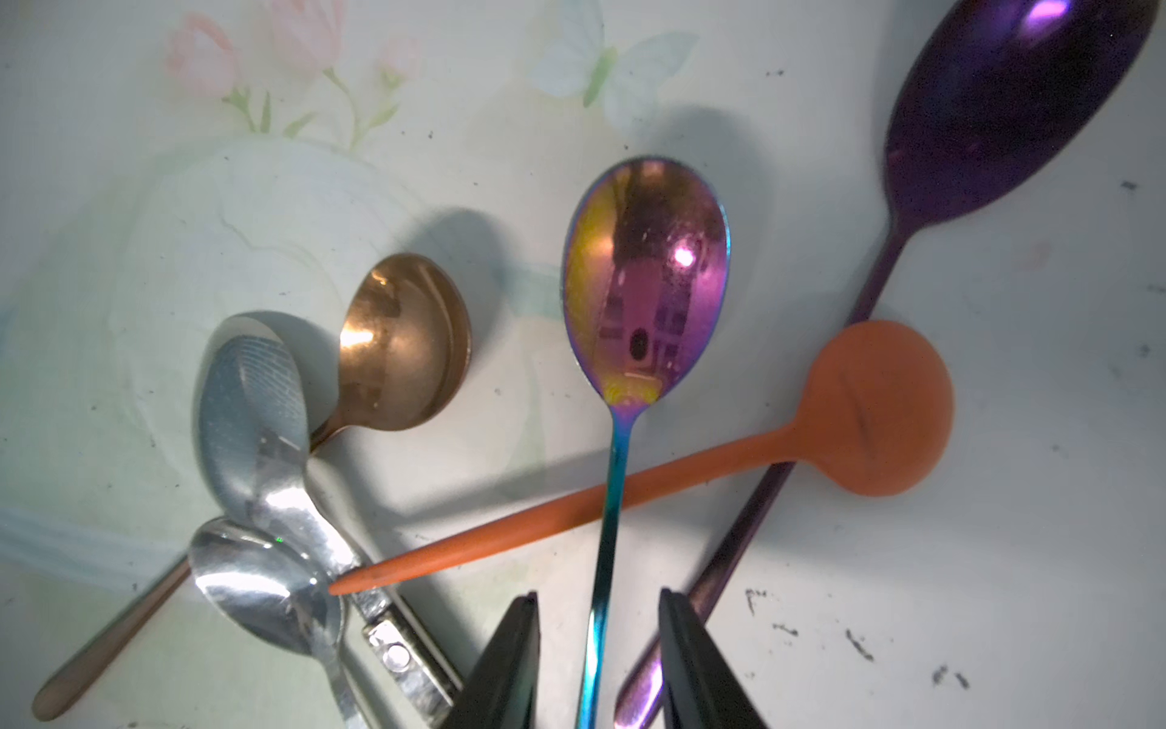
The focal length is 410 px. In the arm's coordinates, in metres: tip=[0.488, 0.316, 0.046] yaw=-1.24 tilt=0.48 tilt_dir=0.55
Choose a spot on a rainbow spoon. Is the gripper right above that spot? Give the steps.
Rainbow spoon: at (642, 284)
Spot straight below the gripper: (592, 569)
Error right in the picture ≈ 0.013 m
Error up in the picture ≈ 0.069 m
Picture right, in the arm's axes = (cos(yaw), sin(yaw)) = (cos(-1.24), sin(-1.24)) = (0.325, -0.946)
Picture up, in the arm's axes = (-sin(yaw), cos(yaw)) = (0.946, 0.325)
Move = error right × picture right + error up × picture up = 0.013 × (0.325, -0.946) + 0.069 × (0.946, 0.325) = (0.069, 0.010) m
Goal = tip + move = (0.488, 0.316) + (0.069, 0.010) = (0.557, 0.326) m
Length of the move = √(0.069² + 0.010²) = 0.070 m
Lined up (within 0.02 m)? 0.070 ≥ 0.02, so no
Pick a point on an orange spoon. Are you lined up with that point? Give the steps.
Orange spoon: at (877, 406)
Spot straight below the gripper: (592, 569)
Error right in the picture ≈ 0.072 m
Error up in the picture ≈ 0.043 m
Picture right, in the arm's axes = (cos(yaw), sin(yaw)) = (cos(-1.24), sin(-1.24)) = (0.325, -0.946)
Picture up, in the arm's axes = (-sin(yaw), cos(yaw)) = (0.946, 0.325)
Move = error right × picture right + error up × picture up = 0.072 × (0.325, -0.946) + 0.043 × (0.946, 0.325) = (0.064, -0.054) m
Goal = tip + move = (0.488, 0.316) + (0.064, -0.054) = (0.552, 0.262) m
Length of the move = √(0.064² + (-0.054)²) = 0.084 m
Lined up (within 0.02 m)? 0.084 ≥ 0.02, so no
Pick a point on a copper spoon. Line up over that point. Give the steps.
Copper spoon: at (404, 344)
Spot straight below the gripper: (592, 569)
Error right in the picture ≈ -0.050 m
Error up in the picture ≈ 0.056 m
Picture right, in the arm's axes = (cos(yaw), sin(yaw)) = (cos(-1.24), sin(-1.24)) = (0.325, -0.946)
Picture up, in the arm's axes = (-sin(yaw), cos(yaw)) = (0.946, 0.325)
Move = error right × picture right + error up × picture up = -0.050 × (0.325, -0.946) + 0.056 × (0.946, 0.325) = (0.037, 0.066) m
Goal = tip + move = (0.488, 0.316) + (0.037, 0.066) = (0.525, 0.382) m
Length of the move = √(0.037² + 0.066²) = 0.076 m
Lined up before moving (within 0.02 m)? 0.076 ≥ 0.02, so no
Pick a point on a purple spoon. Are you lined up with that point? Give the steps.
Purple spoon: at (1009, 106)
Spot straight below the gripper: (592, 569)
Error right in the picture ≈ 0.096 m
Error up in the picture ≈ 0.108 m
Picture right, in the arm's axes = (cos(yaw), sin(yaw)) = (cos(-1.24), sin(-1.24)) = (0.325, -0.946)
Picture up, in the arm's axes = (-sin(yaw), cos(yaw)) = (0.946, 0.325)
Move = error right × picture right + error up × picture up = 0.096 × (0.325, -0.946) + 0.108 × (0.946, 0.325) = (0.133, -0.056) m
Goal = tip + move = (0.488, 0.316) + (0.133, -0.056) = (0.621, 0.260) m
Length of the move = √(0.133² + (-0.056)²) = 0.144 m
Lined up (within 0.02 m)? 0.144 ≥ 0.02, so no
